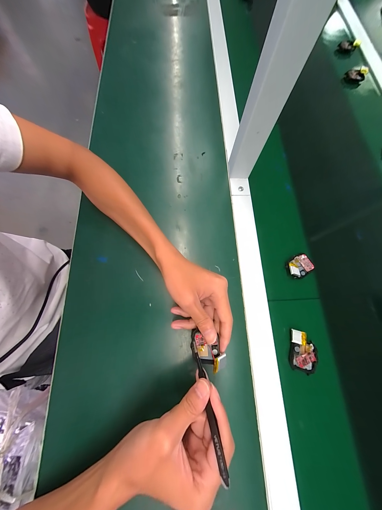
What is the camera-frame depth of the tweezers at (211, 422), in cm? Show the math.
Edges: (194, 341), (227, 488)
True size across the line of sight ≈ 16.4 cm
Size in pixels = √((227 - 194)² + (488 - 341)²) = 151 px
Focal length ≈ 170 px
Depth = focal length · true size / size in pixels = 170 · 16.4 / 151 = 18.5 cm
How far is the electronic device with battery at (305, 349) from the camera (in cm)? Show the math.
Edges: (305, 332), (302, 371)
True size across the line of sight ≈ 6.1 cm
Size in pixels = √((305 - 302)² + (371 - 332)²) = 39 px
Depth = focal length · true size / size in pixels = 170 · 6.1 / 39 = 26.6 cm
